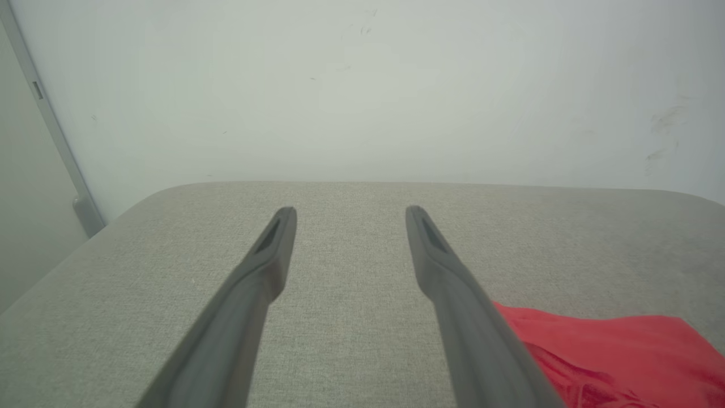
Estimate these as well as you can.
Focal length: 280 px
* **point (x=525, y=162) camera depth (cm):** 68.1
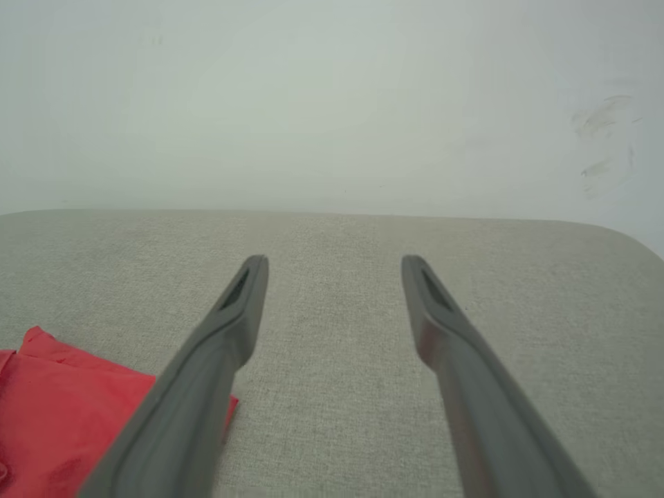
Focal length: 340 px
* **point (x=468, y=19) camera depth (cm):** 49.3
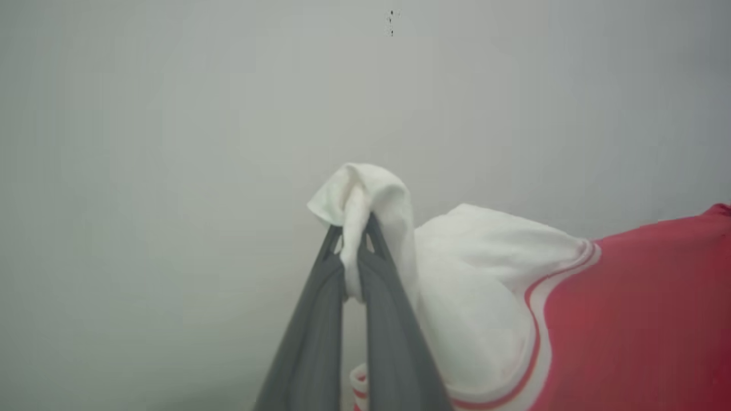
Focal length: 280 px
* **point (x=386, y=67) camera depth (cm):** 42.5
